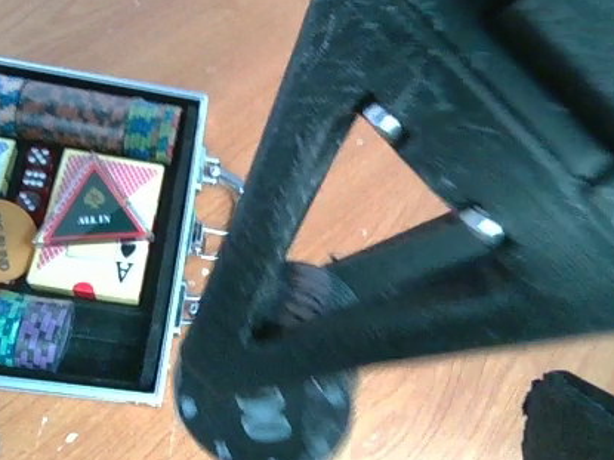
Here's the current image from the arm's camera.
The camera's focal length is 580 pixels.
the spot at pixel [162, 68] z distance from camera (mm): 431
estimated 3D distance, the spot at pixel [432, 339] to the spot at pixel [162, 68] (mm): 384
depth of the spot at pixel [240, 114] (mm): 433
